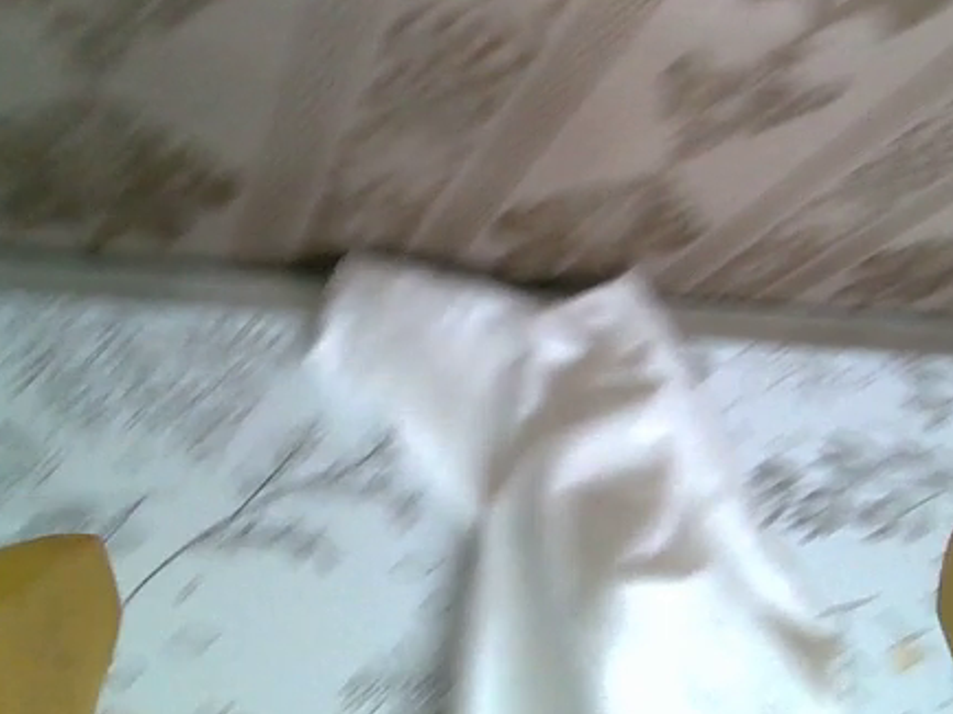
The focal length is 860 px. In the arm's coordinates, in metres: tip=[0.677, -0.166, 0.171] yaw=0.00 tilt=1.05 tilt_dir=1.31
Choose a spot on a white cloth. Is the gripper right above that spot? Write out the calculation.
White cloth: pixel (642, 642)
Where the gripper would land: (292, 671)
Offset right in the picture ≈ 0.095 m
Offset up in the picture ≈ 0.010 m
Picture right, in the arm's axes = (cos(yaw), sin(yaw)) = (cos(0.00), sin(0.00)) = (1.000, 0.000)
Picture up, in the arm's axes = (-sin(yaw), cos(yaw)) = (0.000, 1.000)
Move = offset right × picture right + offset up × picture up = 0.095 × (1.000, 0.000) + 0.010 × (0.000, 1.000) = (0.095, 0.010) m
Target = tip + move = (0.677, -0.166) + (0.095, 0.010) = (0.772, -0.156) m
Length of the move = √(0.095² + 0.010²) = 0.096 m
Lined up (within 0.02 m)? 0.096 ≥ 0.02, so no
